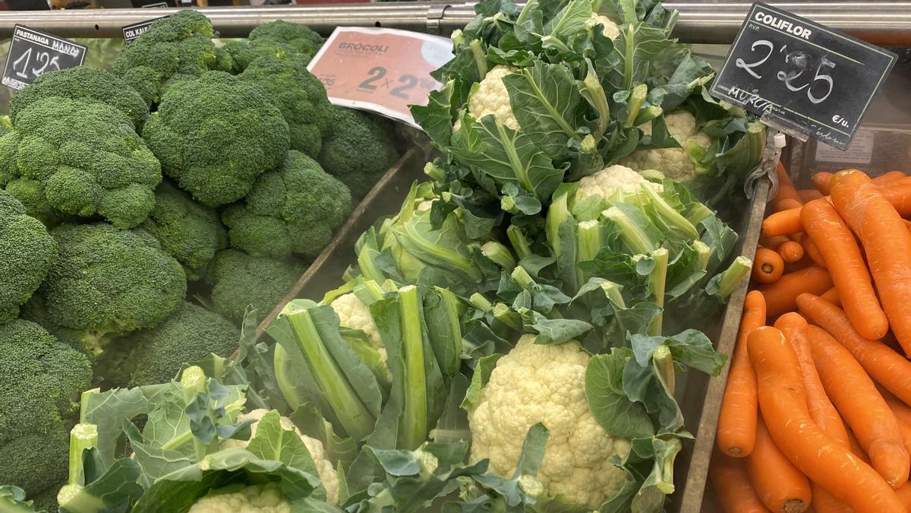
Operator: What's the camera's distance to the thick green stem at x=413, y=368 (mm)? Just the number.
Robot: 772
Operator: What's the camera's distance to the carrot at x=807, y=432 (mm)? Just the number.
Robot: 804
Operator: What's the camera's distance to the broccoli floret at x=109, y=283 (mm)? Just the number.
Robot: 923
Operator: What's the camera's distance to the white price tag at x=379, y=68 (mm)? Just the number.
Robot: 1259
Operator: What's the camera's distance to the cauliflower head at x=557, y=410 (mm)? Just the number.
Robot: 737
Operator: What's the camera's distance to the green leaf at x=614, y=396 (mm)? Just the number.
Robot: 726
